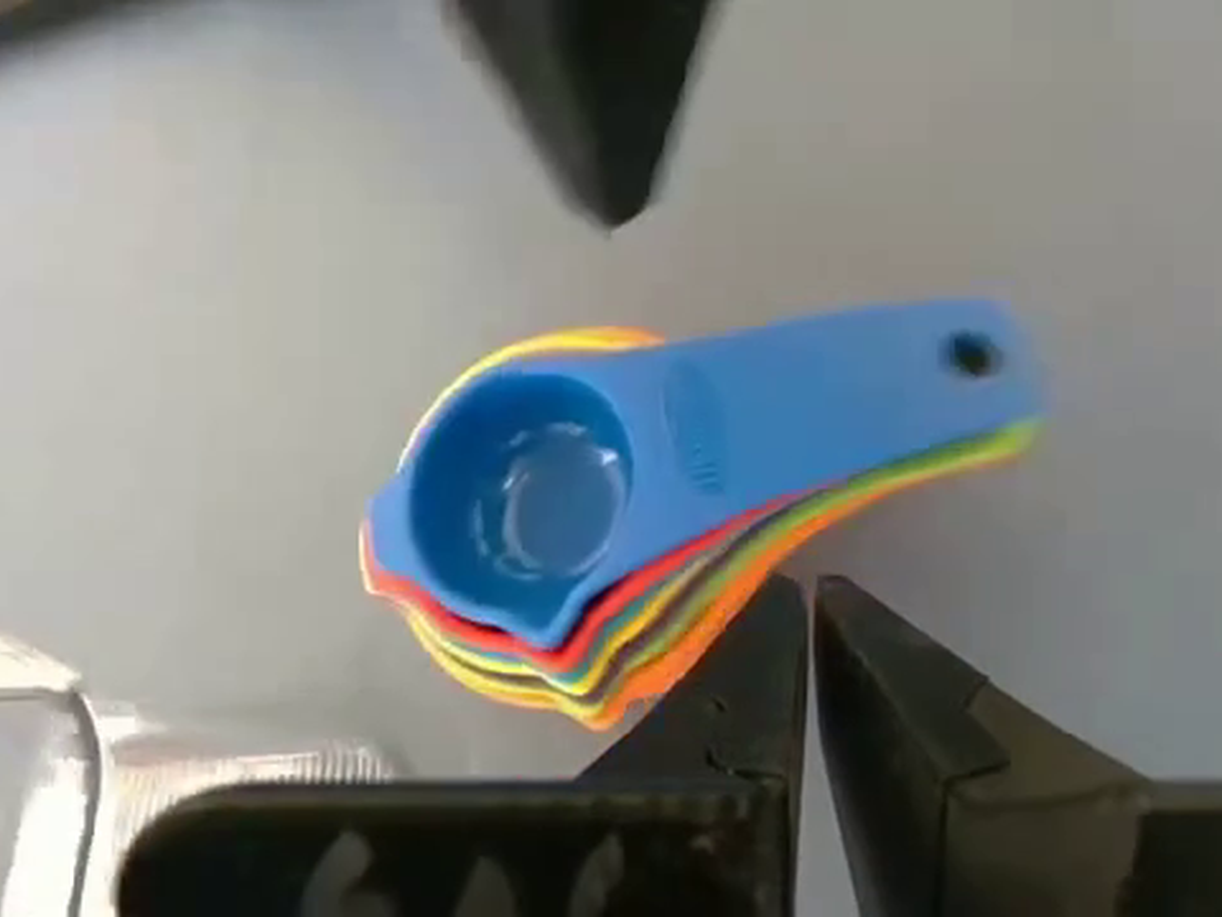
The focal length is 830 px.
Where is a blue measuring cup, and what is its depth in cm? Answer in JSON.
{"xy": [591, 454], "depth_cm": 17.0}
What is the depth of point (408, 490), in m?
0.164
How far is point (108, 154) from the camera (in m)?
0.327
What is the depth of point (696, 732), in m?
0.065
